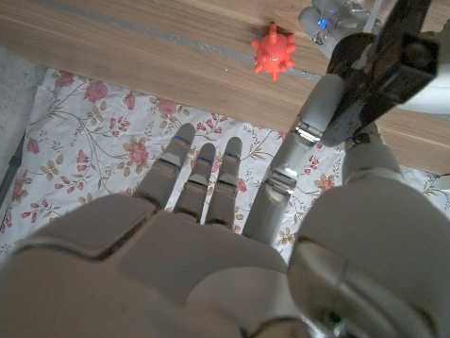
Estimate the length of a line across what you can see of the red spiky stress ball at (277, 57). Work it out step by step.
True size ≈ 5.3 cm
Edge pixels: (261, 39), (287, 68)
Apparent size = √((287 - 261)² + (68 - 39)²) = 39 px
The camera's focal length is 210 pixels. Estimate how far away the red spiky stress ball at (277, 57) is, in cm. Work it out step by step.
Depth = focal length × true size / apparent size = 210 × 5.3 / 39 = 28.5 cm
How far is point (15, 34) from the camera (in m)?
0.48
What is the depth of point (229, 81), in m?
0.46
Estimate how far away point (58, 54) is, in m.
0.51
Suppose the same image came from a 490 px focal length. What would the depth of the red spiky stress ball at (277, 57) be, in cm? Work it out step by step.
Depth = focal length × true size / apparent size = 490 × 5.3 / 39 = 66.6 cm
